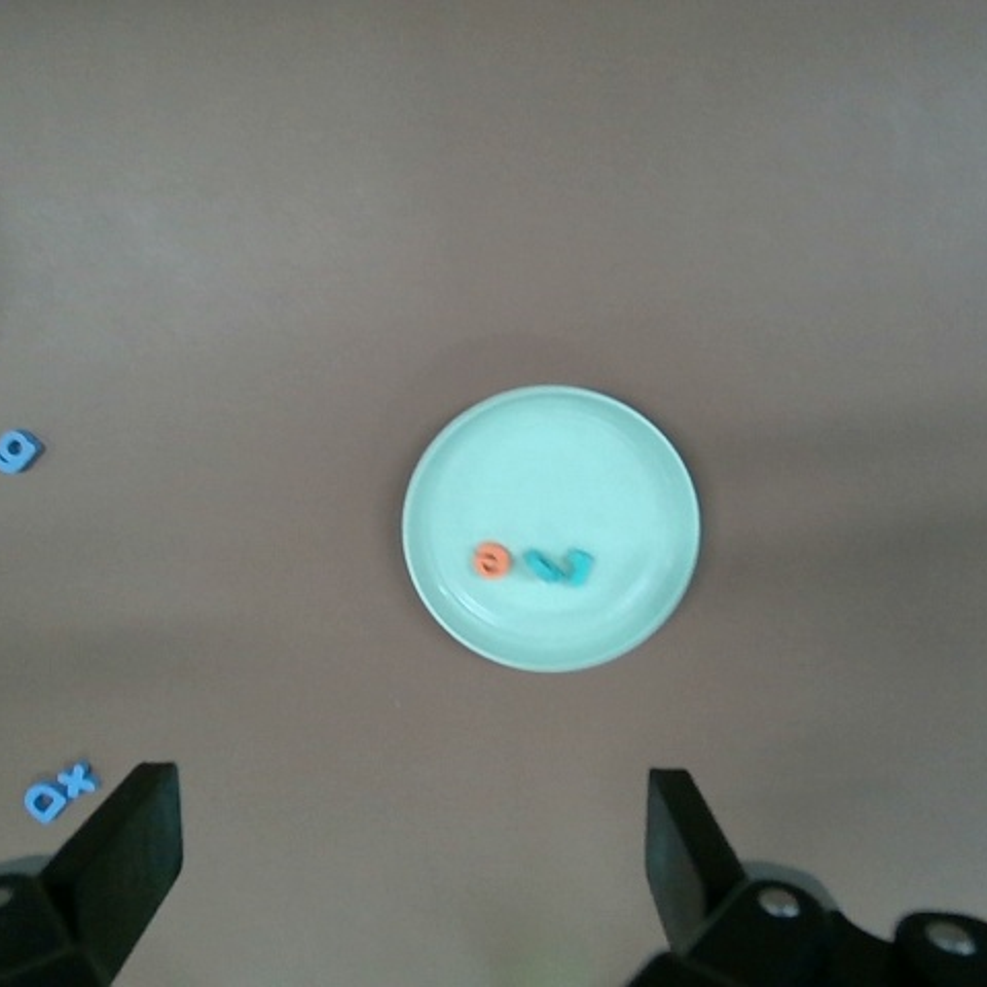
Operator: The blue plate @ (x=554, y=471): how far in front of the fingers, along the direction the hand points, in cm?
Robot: 38.6
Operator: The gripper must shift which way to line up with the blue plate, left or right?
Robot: right
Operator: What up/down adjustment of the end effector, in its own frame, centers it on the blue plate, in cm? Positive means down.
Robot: -3.2
